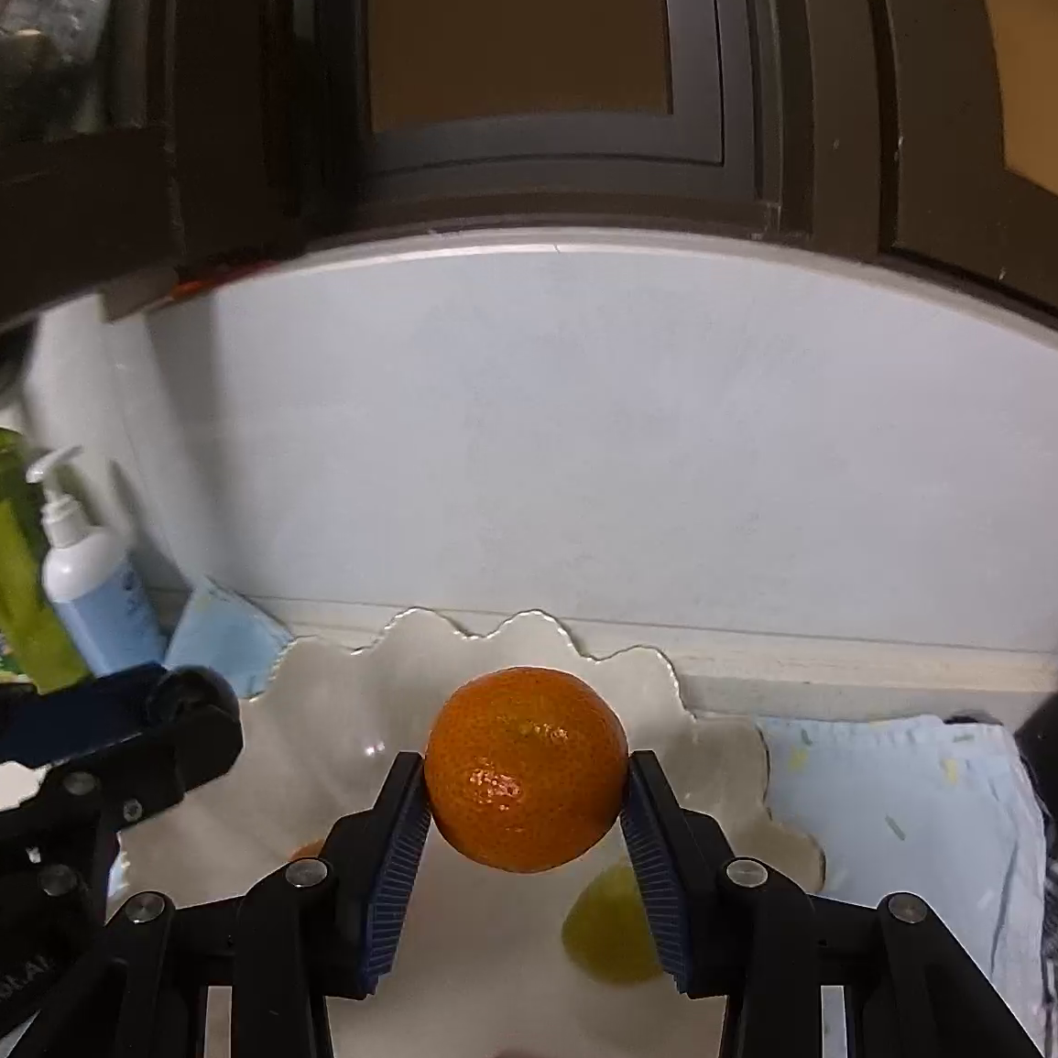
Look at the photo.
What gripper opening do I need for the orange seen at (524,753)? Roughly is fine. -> About 4 centimeters.
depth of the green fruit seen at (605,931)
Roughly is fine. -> About 18 centimeters.
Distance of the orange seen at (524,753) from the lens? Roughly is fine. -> About 11 centimeters.
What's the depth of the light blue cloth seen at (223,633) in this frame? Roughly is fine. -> About 32 centimeters.
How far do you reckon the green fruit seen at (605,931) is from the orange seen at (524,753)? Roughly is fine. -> About 12 centimeters.
